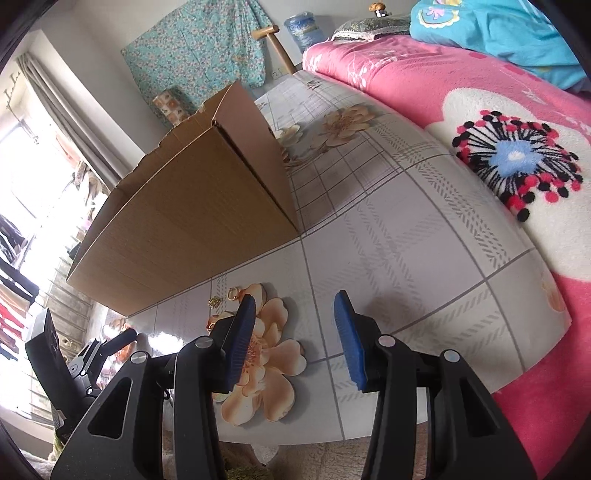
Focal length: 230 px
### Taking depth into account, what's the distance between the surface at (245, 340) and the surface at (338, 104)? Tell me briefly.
About 0.310 meters apart.

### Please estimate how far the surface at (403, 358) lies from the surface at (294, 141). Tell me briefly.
~0.292 meters

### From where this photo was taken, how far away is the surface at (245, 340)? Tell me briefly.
Maybe 0.092 meters.

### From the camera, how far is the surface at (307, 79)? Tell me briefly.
Roughly 0.440 meters.

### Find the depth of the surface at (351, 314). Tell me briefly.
The surface at (351, 314) sits about 0.099 meters away.

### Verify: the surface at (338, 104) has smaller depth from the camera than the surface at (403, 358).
no

